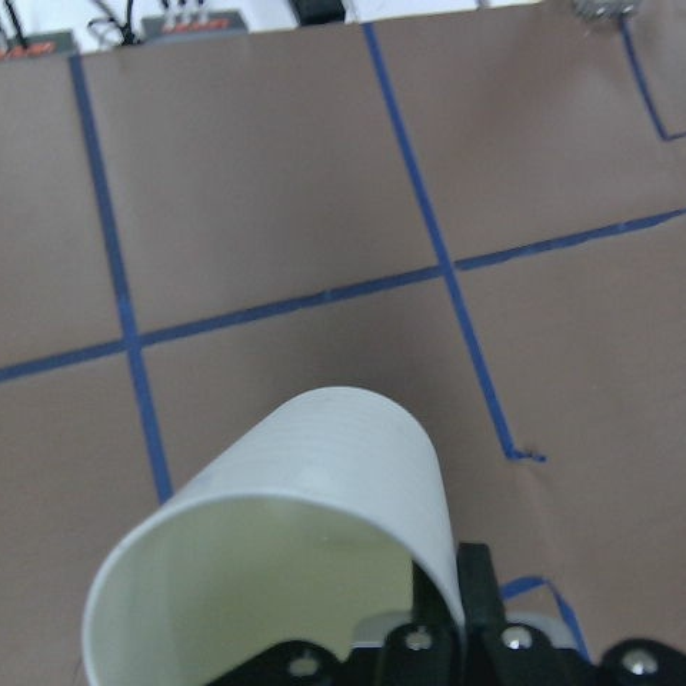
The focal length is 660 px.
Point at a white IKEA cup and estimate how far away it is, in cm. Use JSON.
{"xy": [295, 536], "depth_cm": 19.4}
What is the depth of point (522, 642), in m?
0.11
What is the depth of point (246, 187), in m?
0.50
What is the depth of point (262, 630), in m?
0.17
